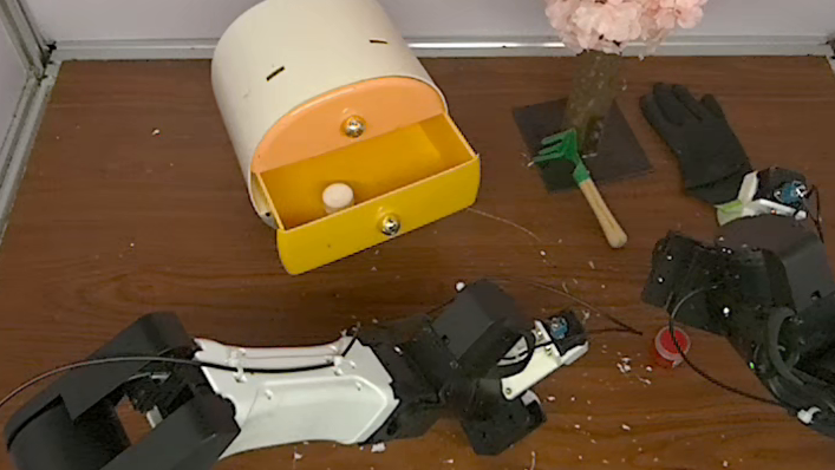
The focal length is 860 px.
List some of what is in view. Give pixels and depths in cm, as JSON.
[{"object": "black tree base plate", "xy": [614, 152], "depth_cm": 110.5}]
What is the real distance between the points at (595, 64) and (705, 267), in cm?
34.4
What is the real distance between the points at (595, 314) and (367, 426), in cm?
42.3
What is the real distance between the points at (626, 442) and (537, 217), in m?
0.280
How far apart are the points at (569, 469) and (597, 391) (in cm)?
8.9
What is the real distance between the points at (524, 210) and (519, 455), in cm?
30.6
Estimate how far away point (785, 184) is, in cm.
68.0
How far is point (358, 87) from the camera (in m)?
0.844
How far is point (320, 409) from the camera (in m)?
0.568
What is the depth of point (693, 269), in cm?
69.2
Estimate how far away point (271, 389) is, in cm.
53.3
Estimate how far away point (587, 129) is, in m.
1.065
